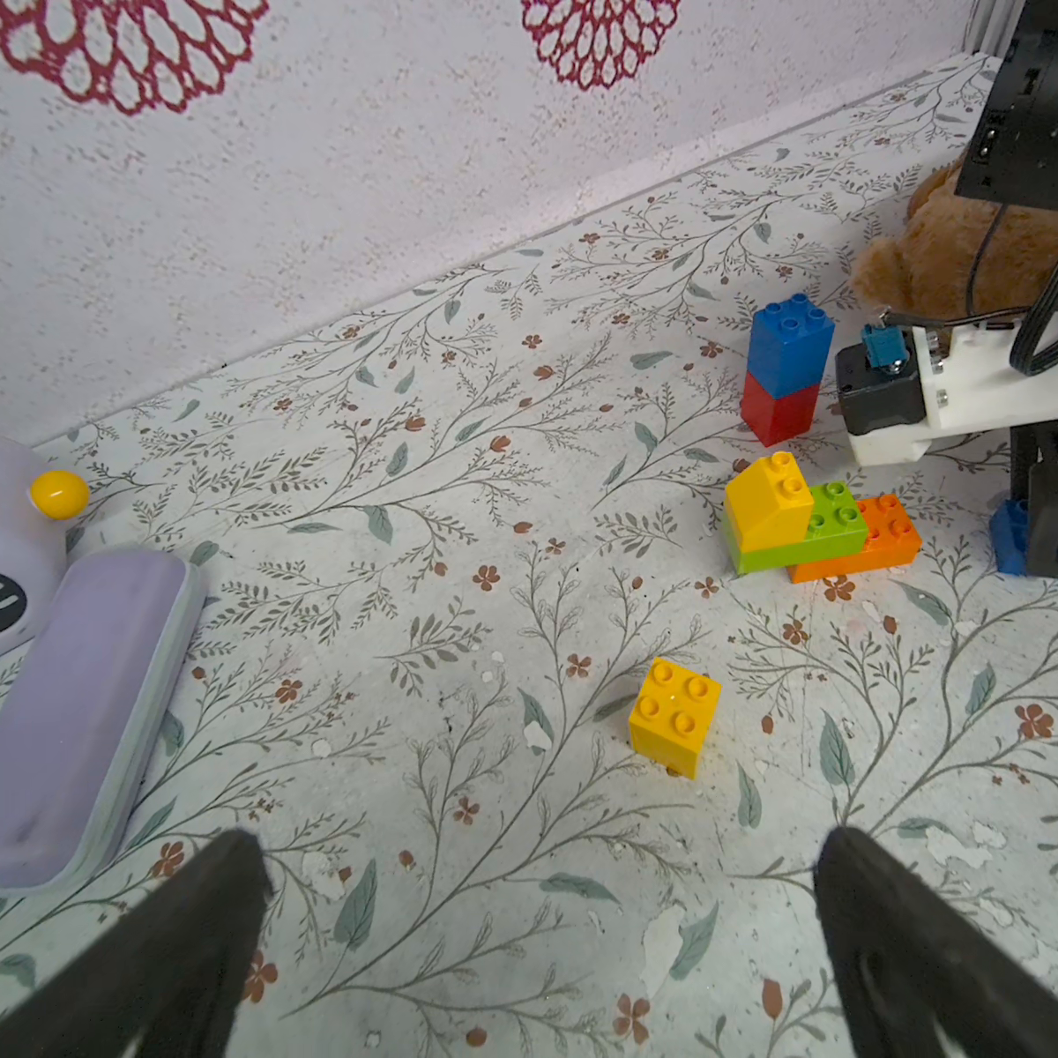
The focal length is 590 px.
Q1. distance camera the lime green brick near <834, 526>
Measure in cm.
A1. Maybe 29.2 cm.

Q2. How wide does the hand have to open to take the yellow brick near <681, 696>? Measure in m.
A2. About 0.032 m, judging by the image.

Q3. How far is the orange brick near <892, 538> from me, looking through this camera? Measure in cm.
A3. 30.3 cm from the camera.

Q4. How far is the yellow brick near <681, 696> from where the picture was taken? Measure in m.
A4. Estimated at 0.260 m.

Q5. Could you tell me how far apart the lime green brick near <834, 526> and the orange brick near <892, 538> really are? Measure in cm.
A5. approx 3.7 cm

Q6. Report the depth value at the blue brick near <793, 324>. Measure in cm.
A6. The depth is 32.5 cm.

